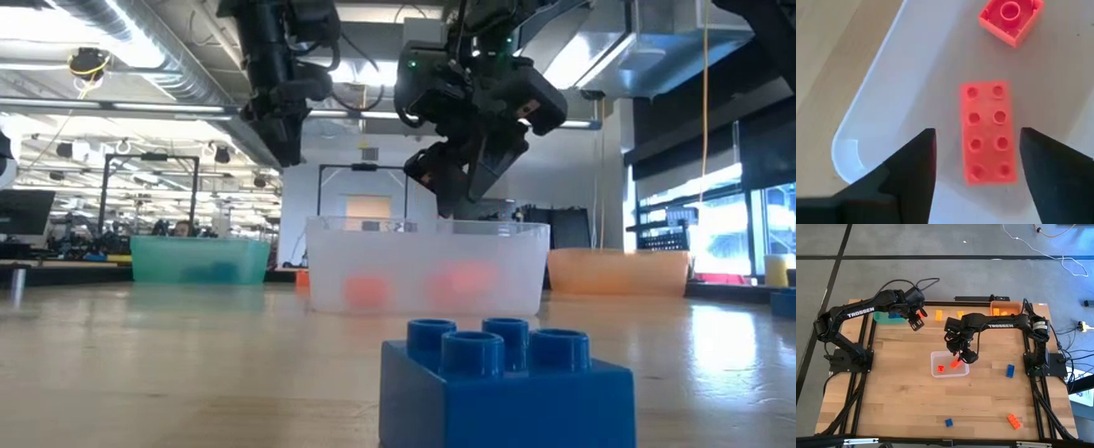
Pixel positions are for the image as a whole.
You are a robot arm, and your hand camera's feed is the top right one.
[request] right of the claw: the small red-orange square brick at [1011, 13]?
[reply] yes
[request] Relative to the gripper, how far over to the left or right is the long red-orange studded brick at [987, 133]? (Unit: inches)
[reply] 0.4 inches to the right
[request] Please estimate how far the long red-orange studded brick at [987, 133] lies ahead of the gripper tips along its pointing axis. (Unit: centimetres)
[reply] 5.4 centimetres
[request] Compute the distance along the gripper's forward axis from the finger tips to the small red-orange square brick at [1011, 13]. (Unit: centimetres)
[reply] 9.9 centimetres
